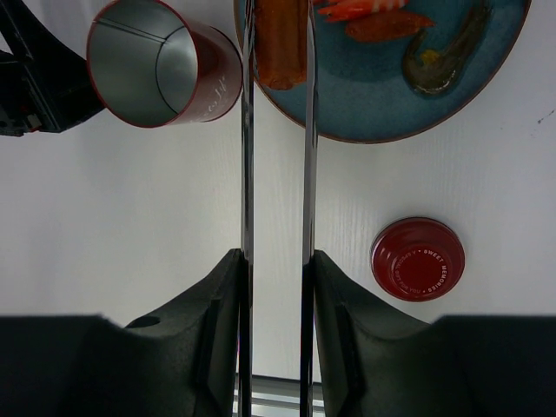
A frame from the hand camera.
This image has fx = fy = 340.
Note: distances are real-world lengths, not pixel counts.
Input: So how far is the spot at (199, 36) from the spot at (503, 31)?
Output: It comes to 219 mm.
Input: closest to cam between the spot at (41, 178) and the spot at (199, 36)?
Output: The spot at (199, 36), it seems.
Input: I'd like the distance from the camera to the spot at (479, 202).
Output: 306 mm or so.
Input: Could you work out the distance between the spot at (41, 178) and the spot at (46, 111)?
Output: About 183 mm apart.
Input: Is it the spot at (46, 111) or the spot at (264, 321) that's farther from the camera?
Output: The spot at (264, 321) is more distant.
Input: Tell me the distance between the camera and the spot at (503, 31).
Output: Its depth is about 243 mm.
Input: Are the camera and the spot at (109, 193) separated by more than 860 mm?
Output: No.
